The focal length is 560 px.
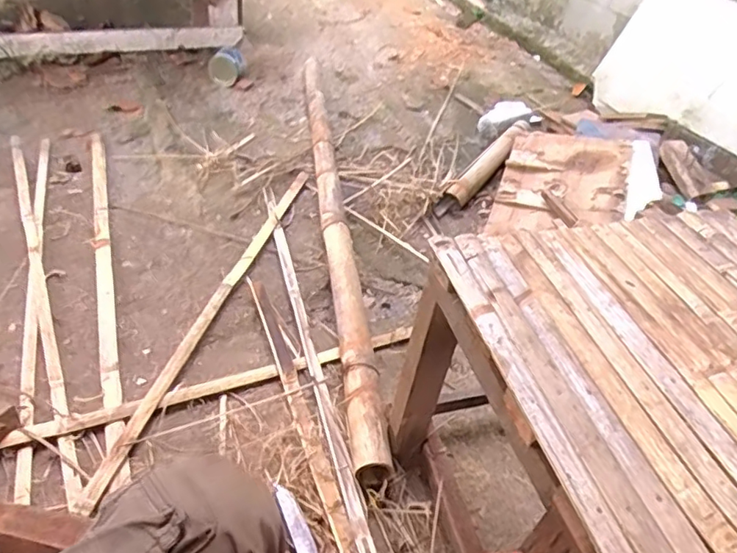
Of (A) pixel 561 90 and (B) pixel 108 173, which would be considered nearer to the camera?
(B) pixel 108 173

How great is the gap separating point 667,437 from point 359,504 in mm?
491

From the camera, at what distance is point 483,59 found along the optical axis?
241.4cm

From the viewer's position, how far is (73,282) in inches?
47.46

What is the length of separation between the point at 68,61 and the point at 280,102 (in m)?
0.830

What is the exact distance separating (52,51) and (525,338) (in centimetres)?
215.4

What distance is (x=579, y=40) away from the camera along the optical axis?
2.335 meters

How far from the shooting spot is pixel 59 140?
172.8 centimetres

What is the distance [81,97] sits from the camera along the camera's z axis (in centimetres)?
182.0

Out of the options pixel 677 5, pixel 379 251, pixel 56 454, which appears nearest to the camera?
pixel 56 454

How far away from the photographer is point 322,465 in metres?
0.919

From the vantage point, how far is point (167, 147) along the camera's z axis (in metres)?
1.708

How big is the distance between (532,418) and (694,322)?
26.0 cm

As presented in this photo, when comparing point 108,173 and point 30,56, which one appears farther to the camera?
point 30,56

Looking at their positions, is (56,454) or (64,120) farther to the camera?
(64,120)

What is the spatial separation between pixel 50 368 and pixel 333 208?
71.9 cm

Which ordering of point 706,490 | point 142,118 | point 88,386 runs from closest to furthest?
point 706,490 < point 88,386 < point 142,118

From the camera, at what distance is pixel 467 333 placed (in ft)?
2.107

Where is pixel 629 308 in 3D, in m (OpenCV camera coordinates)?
(0.296, 0.036, 0.651)

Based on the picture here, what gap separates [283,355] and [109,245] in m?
0.530

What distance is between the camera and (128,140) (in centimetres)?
166.0

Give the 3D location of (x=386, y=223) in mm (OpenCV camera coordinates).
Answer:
(44, -136, 1449)

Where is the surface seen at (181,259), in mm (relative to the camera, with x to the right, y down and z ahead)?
(-440, -41, 1295)
